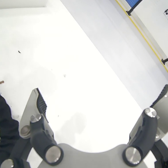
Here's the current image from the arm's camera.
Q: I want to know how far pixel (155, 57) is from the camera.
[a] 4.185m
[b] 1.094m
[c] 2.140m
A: c
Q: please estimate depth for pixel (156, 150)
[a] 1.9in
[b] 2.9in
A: b
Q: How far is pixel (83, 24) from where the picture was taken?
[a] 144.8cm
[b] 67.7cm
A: a
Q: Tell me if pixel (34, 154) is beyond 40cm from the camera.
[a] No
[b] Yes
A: a
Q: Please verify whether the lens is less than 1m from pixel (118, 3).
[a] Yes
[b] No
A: b
